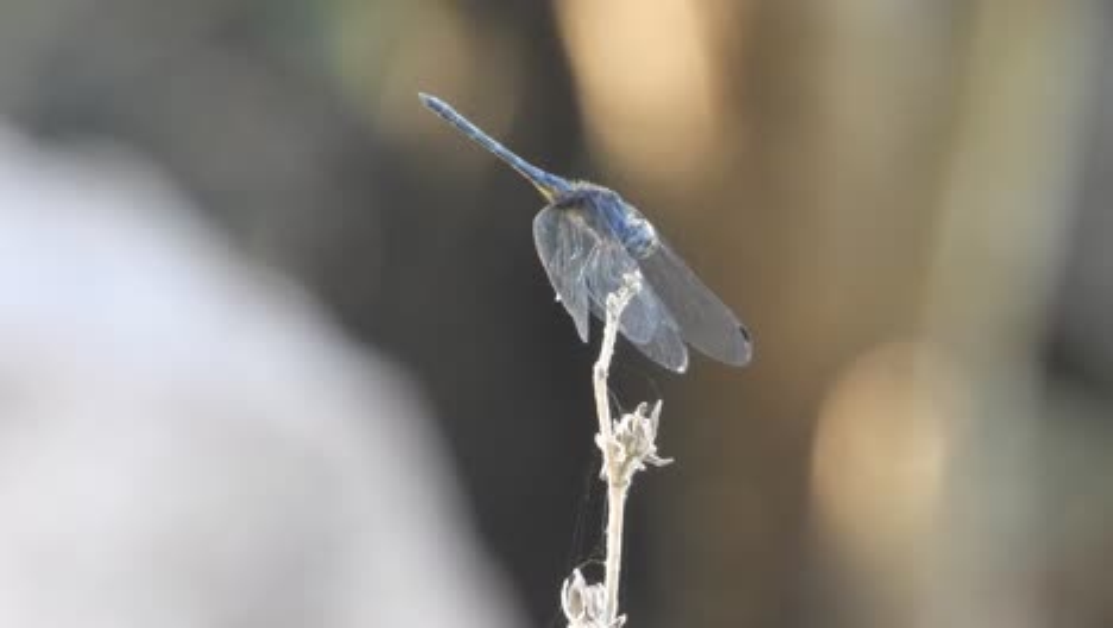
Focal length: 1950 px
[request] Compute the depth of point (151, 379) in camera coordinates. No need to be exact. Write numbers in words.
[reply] Eleven inches
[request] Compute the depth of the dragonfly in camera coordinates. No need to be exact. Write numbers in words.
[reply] Seven inches
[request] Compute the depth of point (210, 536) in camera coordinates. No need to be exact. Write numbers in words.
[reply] Eleven inches
